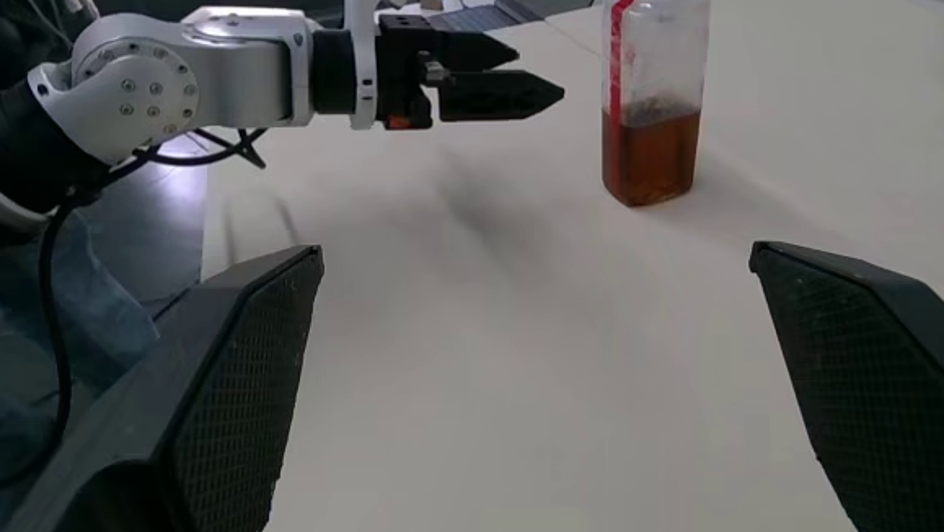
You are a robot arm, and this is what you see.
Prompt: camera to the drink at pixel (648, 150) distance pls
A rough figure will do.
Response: Approx. 40 cm.

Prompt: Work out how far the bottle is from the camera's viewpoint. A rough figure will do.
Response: Approx. 36 cm.

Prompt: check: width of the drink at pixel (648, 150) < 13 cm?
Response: Yes.

